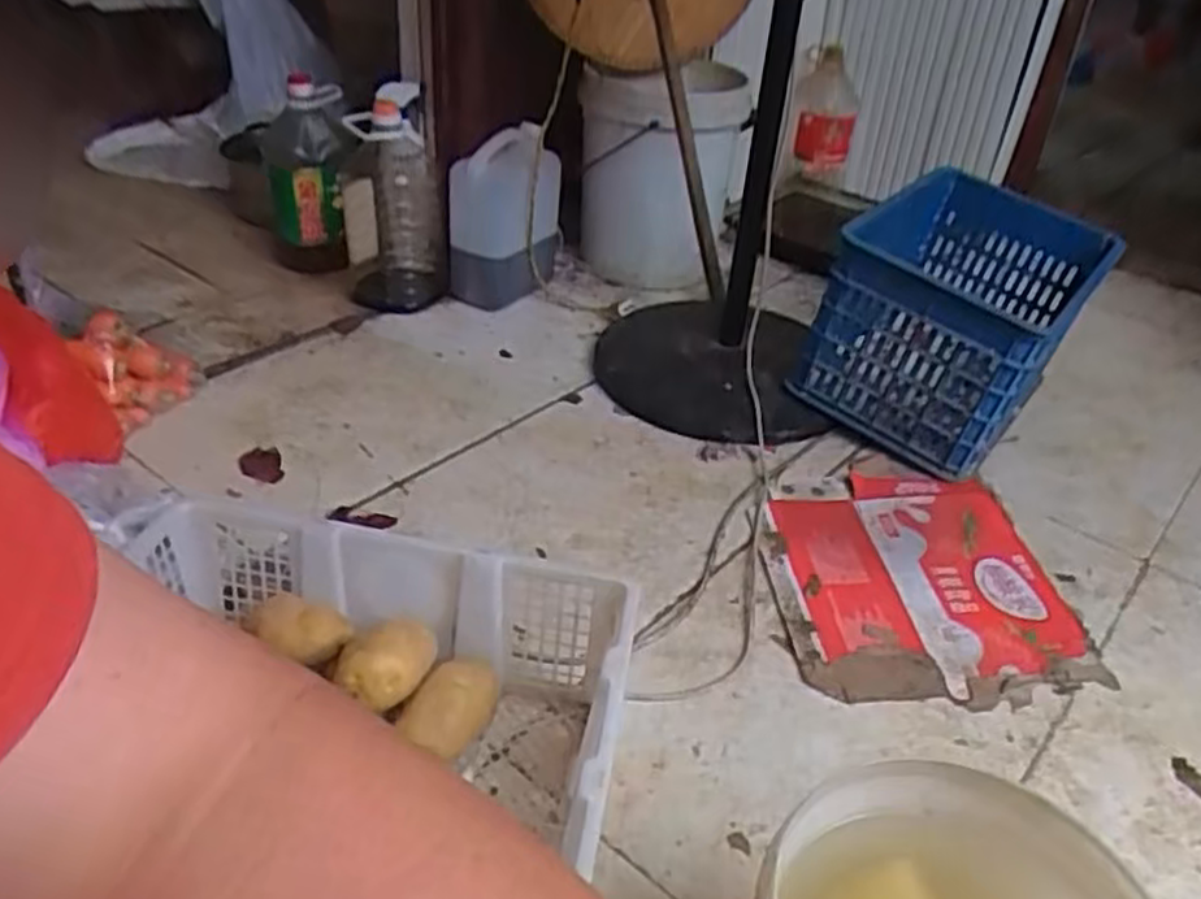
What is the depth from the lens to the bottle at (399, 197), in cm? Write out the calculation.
Edges: (387, 82), (399, 312)
Actual span across the line of sight ≈ 35.9 cm
Apparent span = sqrt((399 - 387)^2 + (312 - 82)^2) = 230 px
Focal length ≈ 940 px
Depth = focal length * actual span / apparent span = 940 * 35.9 / 230 = 146.7 cm
